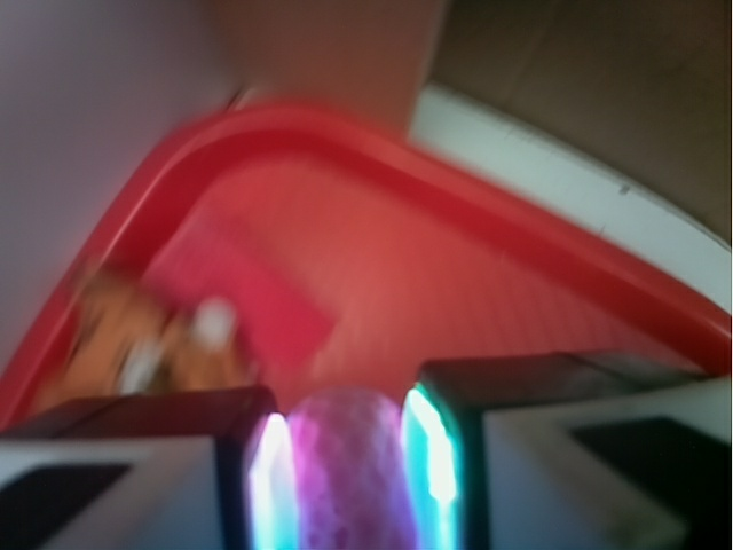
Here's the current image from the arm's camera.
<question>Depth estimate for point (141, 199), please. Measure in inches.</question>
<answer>About 5.7 in from the camera.</answer>
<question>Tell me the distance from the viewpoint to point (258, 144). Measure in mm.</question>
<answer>I'd estimate 161 mm.</answer>
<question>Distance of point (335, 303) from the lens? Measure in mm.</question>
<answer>Point (335, 303) sits about 155 mm away.</answer>
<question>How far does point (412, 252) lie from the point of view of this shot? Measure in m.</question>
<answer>0.160 m, roughly.</answer>
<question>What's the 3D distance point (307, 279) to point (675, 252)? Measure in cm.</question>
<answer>About 16.6 cm apart.</answer>
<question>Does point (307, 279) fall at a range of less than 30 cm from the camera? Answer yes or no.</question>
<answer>yes</answer>
